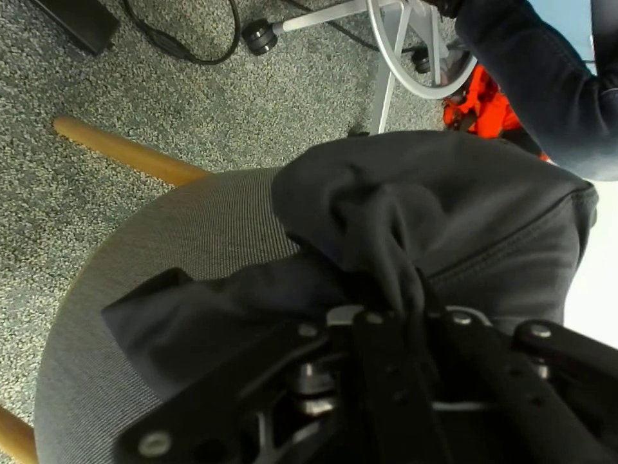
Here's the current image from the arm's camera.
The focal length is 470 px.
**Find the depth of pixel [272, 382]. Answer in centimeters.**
10.2 centimeters

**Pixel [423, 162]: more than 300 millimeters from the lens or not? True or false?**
false

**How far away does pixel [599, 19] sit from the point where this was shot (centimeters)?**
68.8 centimeters

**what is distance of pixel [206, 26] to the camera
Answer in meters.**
0.908 meters

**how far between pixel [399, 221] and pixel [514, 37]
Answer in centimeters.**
72.4 centimeters

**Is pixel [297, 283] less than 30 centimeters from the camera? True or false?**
true

